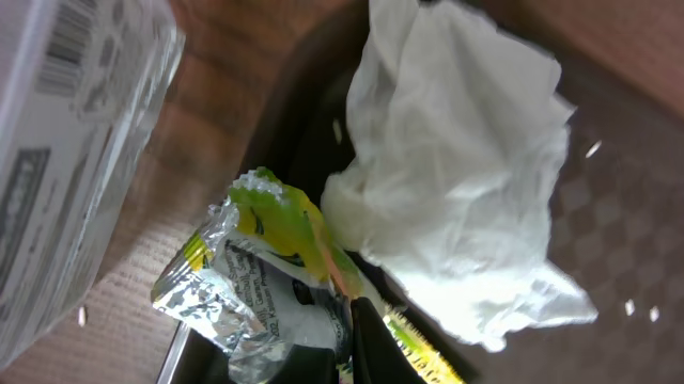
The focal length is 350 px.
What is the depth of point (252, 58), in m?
0.112
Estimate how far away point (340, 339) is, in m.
0.076
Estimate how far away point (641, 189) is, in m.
0.142
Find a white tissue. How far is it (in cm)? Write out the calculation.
Location: (435, 202)
Opposite edges: (326, 188), (563, 159)
Size in the image = √((563 - 326)² + (188 - 159)²) = 239 px
Physical size ≈ 7.0 cm
Depth = focal length · physical size / size in the image = 350 · 7.0 / 239 = 10.3 cm
